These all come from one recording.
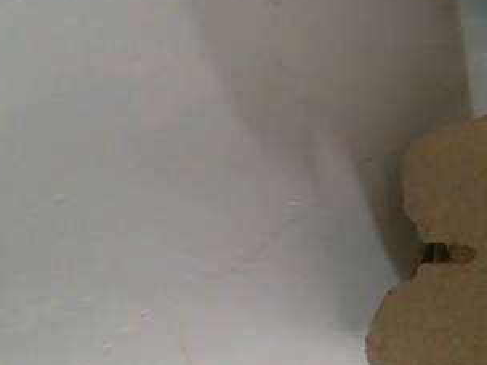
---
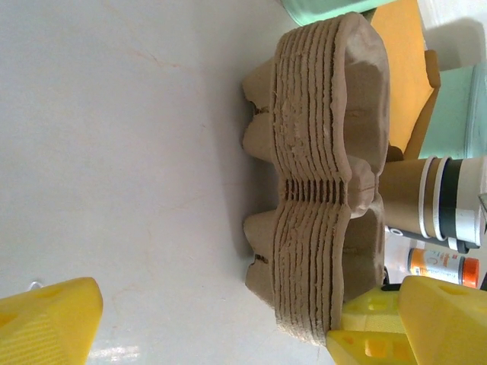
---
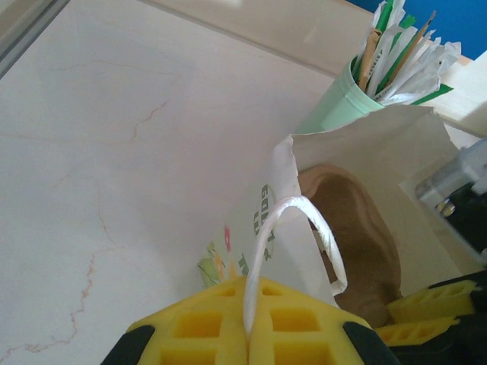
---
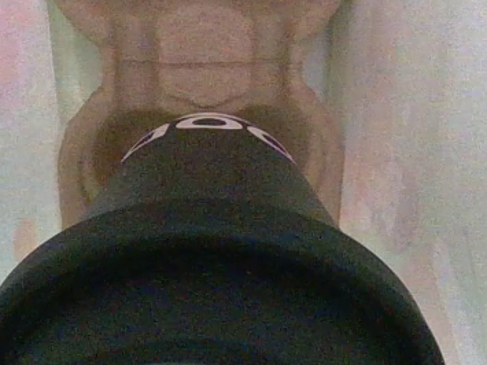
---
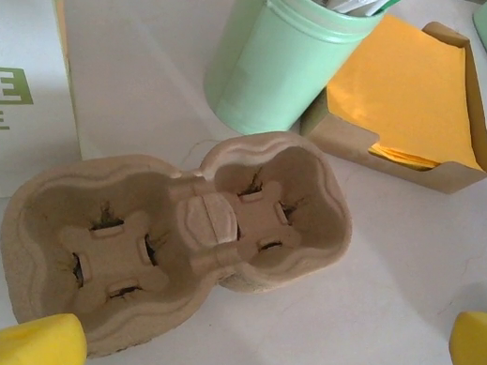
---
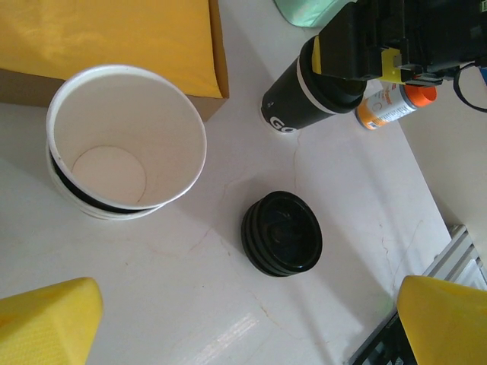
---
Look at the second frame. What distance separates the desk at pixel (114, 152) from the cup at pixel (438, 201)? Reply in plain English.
The distance of the desk at pixel (114, 152) from the cup at pixel (438, 201) is about 278 millimeters.
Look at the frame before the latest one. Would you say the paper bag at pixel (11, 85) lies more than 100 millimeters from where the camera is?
yes
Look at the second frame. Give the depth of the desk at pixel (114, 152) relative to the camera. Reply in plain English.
From where the picture was taken, the desk at pixel (114, 152) is about 162 millimeters away.
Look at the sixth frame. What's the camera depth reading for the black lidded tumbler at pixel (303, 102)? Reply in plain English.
The photo places the black lidded tumbler at pixel (303, 102) at a depth of 321 millimeters.
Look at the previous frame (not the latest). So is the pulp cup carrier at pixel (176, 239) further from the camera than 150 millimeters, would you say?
yes
